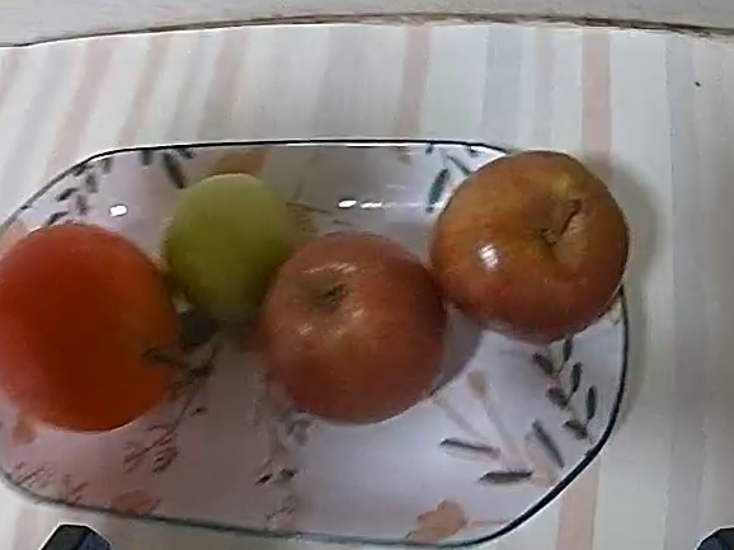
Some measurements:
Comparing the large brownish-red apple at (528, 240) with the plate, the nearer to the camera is the large brownish-red apple.
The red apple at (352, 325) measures 0.060 metres across.
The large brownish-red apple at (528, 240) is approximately 0.063 metres in width.
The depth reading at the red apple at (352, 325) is 0.243 metres.
